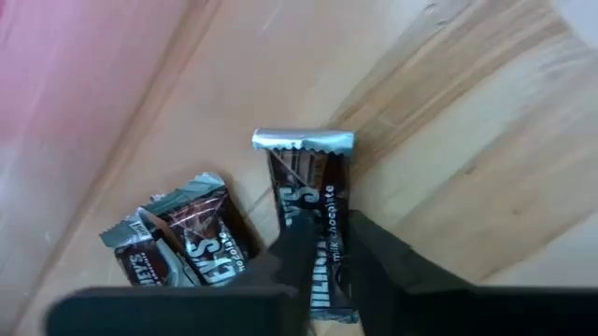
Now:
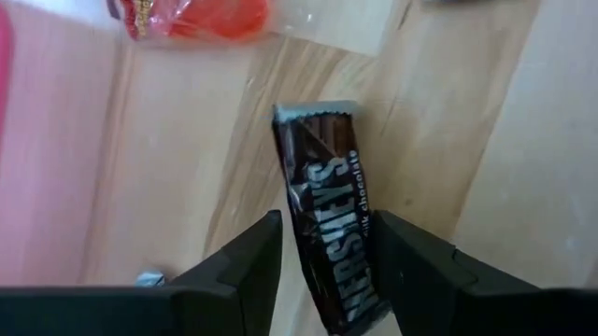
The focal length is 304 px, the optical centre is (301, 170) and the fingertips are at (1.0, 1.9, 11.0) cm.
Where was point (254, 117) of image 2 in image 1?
[410, 59]
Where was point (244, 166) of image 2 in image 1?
[370, 109]
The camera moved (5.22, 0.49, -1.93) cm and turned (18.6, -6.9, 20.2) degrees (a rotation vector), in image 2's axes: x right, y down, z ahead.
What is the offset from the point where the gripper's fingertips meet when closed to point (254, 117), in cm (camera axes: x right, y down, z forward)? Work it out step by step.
Match in image 1: (410, 59)
Lens distortion: small
With the camera's turn undone = (410, 59) rotated by (-18.6, 6.9, -20.2) degrees = (415, 123)
Disparity in x = 415 - 254 = 161 px
Pixels from centre = 415 - 301 = 114 px
Depth = (focal length · move right - pixels from centre · move ahead) / disparity = (304 · 5.22 - 114 · (-1.93)) / 161 = (1586.88 - (-220.02)) / 161 = 1806.9 / 161 = 11.2 cm
Right of the camera = (x - centre x) · depth / focal length = (254 - 301) · 11.2 / 304 = -1.7 cm
Down from the camera = (y - centre y) · depth / focal length = (117 - 170) · 11.2 / 304 = -2.0 cm
Offset = (right, down, depth) - fingertips = (-1.7, -2.0, 11.2) - (1.0, 1.9, 11.0) = (-2.7, -3.9, 0.2) cm
Is that point where the fingertips would close? no
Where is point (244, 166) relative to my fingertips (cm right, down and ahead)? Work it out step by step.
Match in image 1: (370, 109)
Lens distortion: small
With the camera's turn undone = (370, 109) rotated by (-18.6, 6.9, -20.2) degrees = (399, 180)
Disparity in x = 399 - 244 = 155 px
Pixels from centre = 399 - 301 = 98 px
Depth = (focal length · move right - pixels from centre · move ahead) / disparity = (304 · 5.22 - 98 · (-1.93)) / 155 = (1586.88 - (-189.14)) / 155 = 1776.02 / 155 = 11.5 cm
Right of the camera = (x - centre x) · depth / focal length = (244 - 301) · 11.5 / 304 = -2.2 cm
Down from the camera = (y - centre y) · depth / focal length = (166 - 170) · 11.5 / 304 = -0.2 cm
Offset = (right, down, depth) - fingertips = (-2.2, -0.2, 11.5) - (1.0, 1.9, 11.0) = (-3.2, -2.1, 0.5) cm
Is that point where the fingertips would close? maybe
